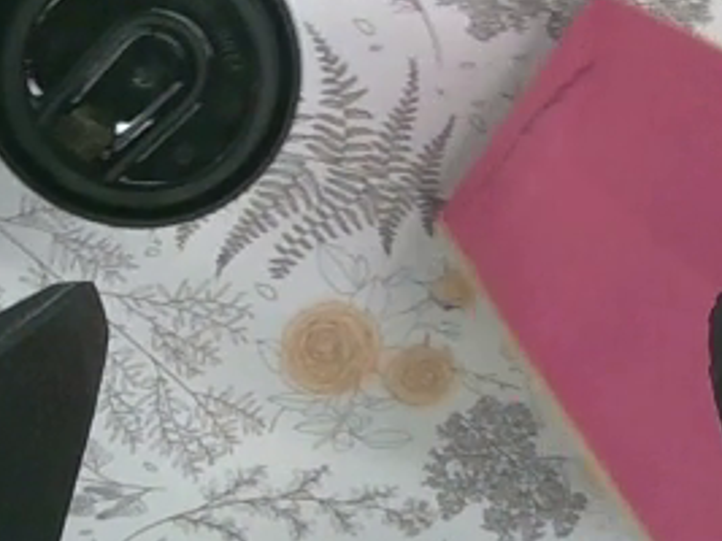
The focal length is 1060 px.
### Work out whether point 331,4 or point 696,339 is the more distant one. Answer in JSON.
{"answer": "point 331,4"}

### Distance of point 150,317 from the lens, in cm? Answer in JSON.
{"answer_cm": 41.3}

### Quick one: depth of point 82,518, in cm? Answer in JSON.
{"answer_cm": 43.2}

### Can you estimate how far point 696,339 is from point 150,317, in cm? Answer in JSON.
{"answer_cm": 22.0}

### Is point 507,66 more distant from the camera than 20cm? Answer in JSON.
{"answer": true}

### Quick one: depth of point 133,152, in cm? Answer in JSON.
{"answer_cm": 28.5}

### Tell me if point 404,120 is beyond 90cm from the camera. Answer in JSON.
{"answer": false}

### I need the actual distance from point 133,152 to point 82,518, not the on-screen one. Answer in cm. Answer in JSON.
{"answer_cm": 20.1}

